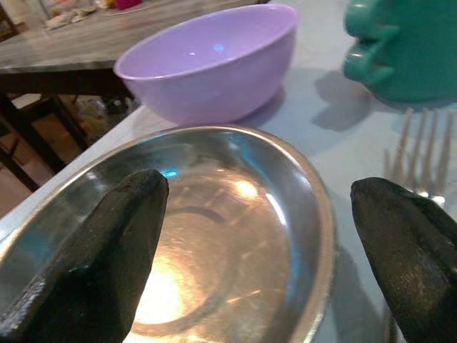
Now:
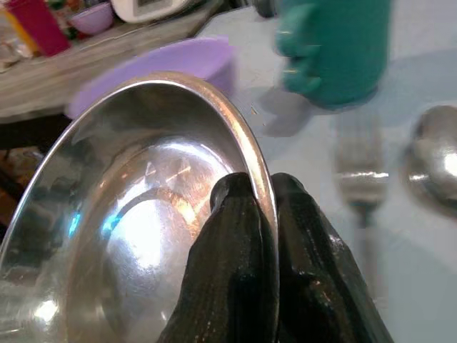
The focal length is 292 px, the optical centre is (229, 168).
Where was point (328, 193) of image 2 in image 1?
hidden
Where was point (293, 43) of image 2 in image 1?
[366, 21]
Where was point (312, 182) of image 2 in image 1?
hidden
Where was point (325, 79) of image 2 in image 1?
[398, 71]
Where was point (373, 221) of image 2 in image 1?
hidden
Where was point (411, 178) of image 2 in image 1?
out of view
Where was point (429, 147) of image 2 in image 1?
out of view
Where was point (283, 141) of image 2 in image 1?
[331, 135]
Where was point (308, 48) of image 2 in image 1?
[383, 30]
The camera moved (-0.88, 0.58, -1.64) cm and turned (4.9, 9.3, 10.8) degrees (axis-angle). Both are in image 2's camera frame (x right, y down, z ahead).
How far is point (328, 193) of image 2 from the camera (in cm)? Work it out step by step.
Match in image 1: hidden, so can't triangulate
Depth: about 16.3 cm
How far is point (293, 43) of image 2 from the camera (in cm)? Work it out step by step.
Match in image 1: (366, 21)
Lens distortion: small
Without the rotation = (366, 21) rotated by (-4.9, -9.3, -10.8) degrees = (284, 41)
Shift in x = 284 - 293 = -9 px, too small to triangulate
Depth: about 17.7 cm
